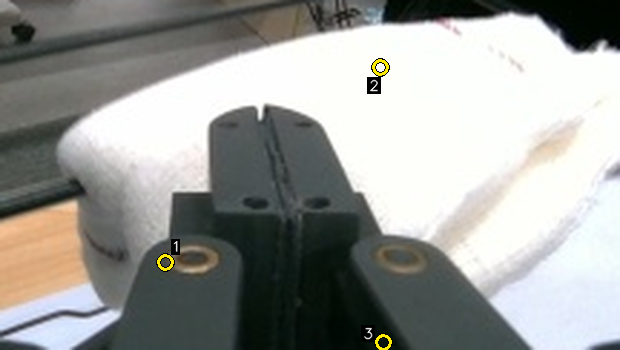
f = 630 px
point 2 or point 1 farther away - Point 2
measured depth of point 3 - 6.6cm
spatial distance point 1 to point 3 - 2.4cm
